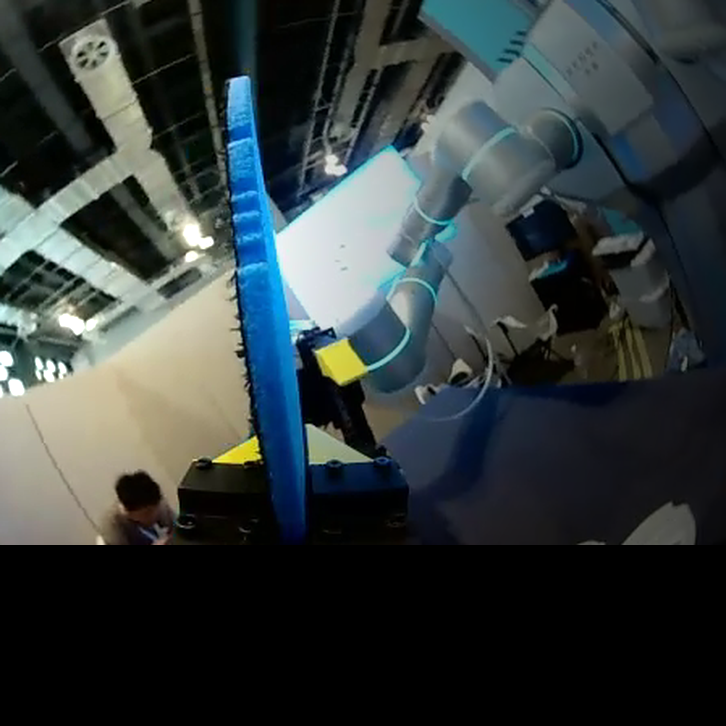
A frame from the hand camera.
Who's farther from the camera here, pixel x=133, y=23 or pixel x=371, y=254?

pixel x=133, y=23

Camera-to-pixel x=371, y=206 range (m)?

2.0 metres

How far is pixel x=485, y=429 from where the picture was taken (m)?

0.7 metres

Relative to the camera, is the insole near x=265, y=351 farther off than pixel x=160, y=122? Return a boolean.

false

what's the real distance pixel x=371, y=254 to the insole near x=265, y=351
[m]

2.0 metres

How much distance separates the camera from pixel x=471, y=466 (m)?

0.6 metres

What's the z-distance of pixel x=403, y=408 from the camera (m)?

2.2 metres

